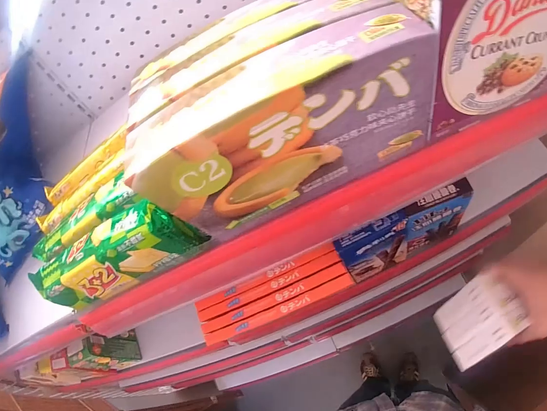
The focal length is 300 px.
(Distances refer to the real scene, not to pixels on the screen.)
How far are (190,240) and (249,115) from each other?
0.101 m

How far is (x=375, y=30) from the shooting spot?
102 millimetres

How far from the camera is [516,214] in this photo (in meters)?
0.570

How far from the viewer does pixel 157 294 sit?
216mm

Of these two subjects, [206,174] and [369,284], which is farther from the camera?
[369,284]

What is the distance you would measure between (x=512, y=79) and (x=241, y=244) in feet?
0.675

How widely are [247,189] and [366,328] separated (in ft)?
4.120

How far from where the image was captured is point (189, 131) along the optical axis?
0.112 meters

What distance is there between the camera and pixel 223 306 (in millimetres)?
399

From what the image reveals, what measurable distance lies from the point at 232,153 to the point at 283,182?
3.9 cm

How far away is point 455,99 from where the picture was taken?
0.452 ft

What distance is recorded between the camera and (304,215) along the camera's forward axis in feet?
0.623

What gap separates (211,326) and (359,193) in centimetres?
30.1

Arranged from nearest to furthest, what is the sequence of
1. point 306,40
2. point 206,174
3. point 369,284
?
point 306,40 → point 206,174 → point 369,284

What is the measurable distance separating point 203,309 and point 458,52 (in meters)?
0.417

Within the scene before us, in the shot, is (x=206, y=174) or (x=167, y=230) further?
(x=167, y=230)

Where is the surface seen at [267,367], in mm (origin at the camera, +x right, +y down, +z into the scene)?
(-61, 772, 1306)

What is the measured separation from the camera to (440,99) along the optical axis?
135mm

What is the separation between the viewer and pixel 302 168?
0.154 meters

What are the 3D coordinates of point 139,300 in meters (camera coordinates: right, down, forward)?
(-0.110, 0.073, 0.216)

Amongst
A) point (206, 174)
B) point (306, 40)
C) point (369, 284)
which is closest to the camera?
point (306, 40)

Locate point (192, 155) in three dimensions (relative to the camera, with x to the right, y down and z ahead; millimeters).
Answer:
(-33, -19, 118)
